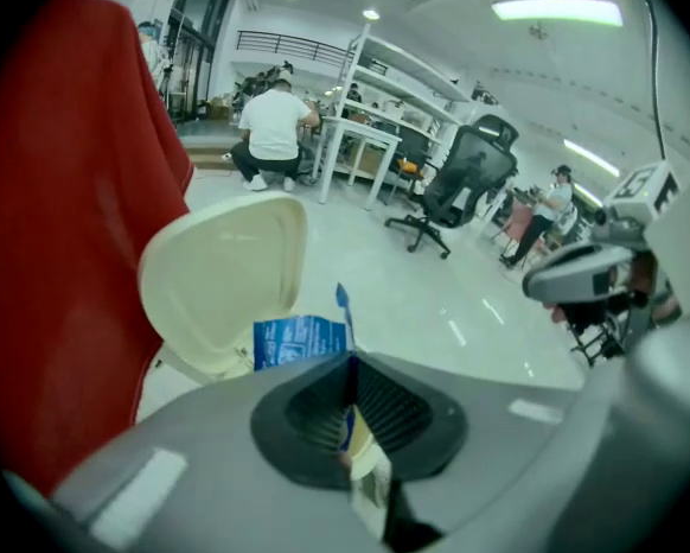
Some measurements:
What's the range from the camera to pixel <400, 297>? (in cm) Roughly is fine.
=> 103 cm
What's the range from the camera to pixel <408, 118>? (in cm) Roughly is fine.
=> 199 cm
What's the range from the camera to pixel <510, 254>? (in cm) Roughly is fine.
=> 235 cm
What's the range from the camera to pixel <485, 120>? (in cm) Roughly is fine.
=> 65 cm
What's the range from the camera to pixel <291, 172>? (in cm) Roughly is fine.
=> 146 cm
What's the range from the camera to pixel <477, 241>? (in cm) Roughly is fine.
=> 230 cm
